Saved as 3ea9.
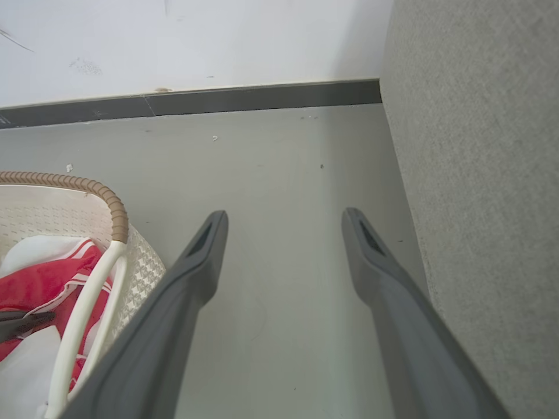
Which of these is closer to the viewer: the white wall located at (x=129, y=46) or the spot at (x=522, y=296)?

the spot at (x=522, y=296)

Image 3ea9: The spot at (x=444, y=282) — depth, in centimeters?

20.0 centimeters

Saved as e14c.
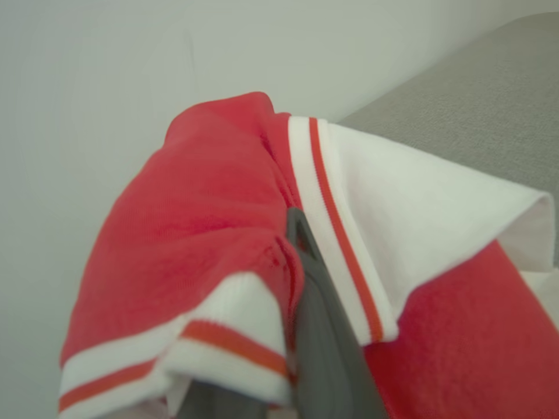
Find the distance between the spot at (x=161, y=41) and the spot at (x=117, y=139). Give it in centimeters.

10.5 centimeters

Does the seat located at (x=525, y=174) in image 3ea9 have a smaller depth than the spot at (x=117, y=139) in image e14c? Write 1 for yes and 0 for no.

1

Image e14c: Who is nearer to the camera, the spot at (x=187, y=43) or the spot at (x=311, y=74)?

the spot at (x=187, y=43)

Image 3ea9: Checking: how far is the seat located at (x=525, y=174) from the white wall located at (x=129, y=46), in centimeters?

48.1 centimeters

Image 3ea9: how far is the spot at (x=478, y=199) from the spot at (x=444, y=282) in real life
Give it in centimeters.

7.0 centimeters

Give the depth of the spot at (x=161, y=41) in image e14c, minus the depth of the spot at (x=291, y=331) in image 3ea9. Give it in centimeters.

-6.7 centimeters

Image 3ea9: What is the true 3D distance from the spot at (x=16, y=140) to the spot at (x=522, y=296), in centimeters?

74.9 centimeters

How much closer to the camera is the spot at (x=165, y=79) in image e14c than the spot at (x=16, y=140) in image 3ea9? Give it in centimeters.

23.9 centimeters

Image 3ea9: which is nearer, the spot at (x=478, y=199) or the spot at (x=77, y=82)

the spot at (x=478, y=199)

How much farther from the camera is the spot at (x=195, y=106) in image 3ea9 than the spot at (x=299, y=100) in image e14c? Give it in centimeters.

11.8 centimeters

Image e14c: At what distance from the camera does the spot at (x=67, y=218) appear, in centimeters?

30.0 centimeters

